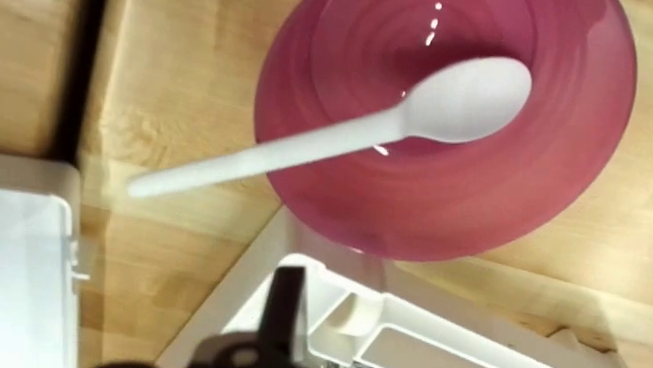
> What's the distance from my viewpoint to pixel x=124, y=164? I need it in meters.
0.262
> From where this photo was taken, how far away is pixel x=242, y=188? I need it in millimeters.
272
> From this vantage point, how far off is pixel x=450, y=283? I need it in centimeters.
30.7
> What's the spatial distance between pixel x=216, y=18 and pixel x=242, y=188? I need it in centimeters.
7.3
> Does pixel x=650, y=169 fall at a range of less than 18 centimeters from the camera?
No
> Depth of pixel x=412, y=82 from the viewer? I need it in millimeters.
240
